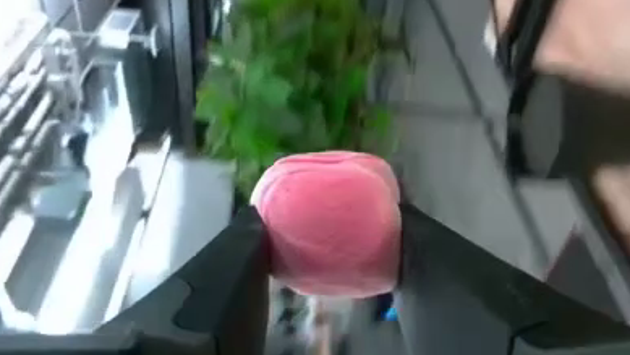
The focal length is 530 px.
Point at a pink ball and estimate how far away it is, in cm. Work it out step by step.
Pixel: (326, 195)
Edges: (266, 223), (399, 223)
Span in the image = 399 - 266 = 133 px
Real span ≈ 2.4 cm
Distance = focal length × real span / span in the image = 530 × 2.4 / 133 = 9.6 cm
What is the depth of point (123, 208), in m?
4.421
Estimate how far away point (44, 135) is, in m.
3.896
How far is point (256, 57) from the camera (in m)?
0.431
